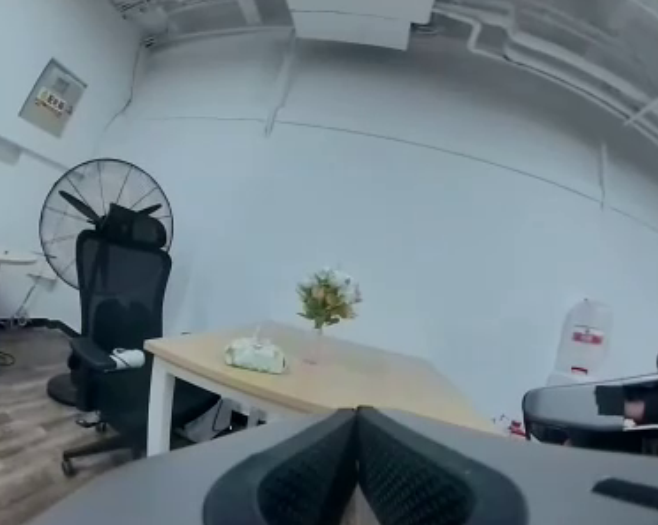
> Could you tell me how far apart the spot at pixel (x=407, y=112) and the pack @ (x=257, y=354) really are (feet)? Leave out the unit. Not visible? Then just say "n/a".
6.1
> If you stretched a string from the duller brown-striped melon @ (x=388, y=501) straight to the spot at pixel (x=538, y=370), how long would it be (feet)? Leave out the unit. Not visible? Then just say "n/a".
n/a
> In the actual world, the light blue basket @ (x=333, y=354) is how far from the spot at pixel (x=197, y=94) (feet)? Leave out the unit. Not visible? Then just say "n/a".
n/a
> Find the real distance, not the image one, between the spot at pixel (x=515, y=216) and the spot at pixel (x=126, y=338). I need it in feet. Leave out the unit.
7.6
